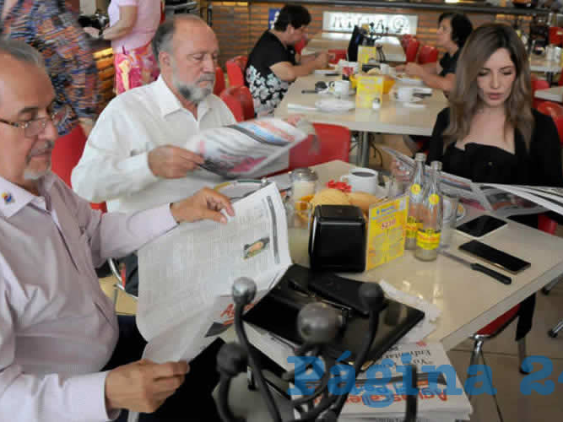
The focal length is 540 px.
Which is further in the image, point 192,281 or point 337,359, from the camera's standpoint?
point 192,281

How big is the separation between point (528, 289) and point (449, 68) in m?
3.16

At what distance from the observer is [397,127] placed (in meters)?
3.03

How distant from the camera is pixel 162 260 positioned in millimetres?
1372

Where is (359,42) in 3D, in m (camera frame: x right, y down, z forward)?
(0.75, -1.61, 5.18)

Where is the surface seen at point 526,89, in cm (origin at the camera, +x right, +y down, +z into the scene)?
(98, -49, 222)

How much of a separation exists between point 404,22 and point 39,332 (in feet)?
31.2

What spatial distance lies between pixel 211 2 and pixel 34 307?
9442 millimetres

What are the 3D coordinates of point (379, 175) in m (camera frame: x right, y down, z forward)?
(0.38, -0.14, 2.11)

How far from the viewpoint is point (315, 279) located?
1.30 meters

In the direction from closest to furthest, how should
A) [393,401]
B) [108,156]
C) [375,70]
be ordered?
[393,401] → [108,156] → [375,70]

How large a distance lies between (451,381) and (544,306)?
2.16m

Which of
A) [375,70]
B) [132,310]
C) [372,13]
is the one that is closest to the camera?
[132,310]

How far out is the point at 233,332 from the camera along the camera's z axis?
1.31 m

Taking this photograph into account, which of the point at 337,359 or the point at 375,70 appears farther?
the point at 375,70

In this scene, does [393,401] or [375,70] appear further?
[375,70]

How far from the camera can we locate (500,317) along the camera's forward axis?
6.05 ft

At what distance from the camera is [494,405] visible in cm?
220

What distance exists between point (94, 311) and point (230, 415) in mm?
772

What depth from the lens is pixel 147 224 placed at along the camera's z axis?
1.58 m

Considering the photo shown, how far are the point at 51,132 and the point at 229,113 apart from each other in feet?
4.09

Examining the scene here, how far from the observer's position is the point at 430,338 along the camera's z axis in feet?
3.90

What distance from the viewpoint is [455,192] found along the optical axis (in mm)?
1781
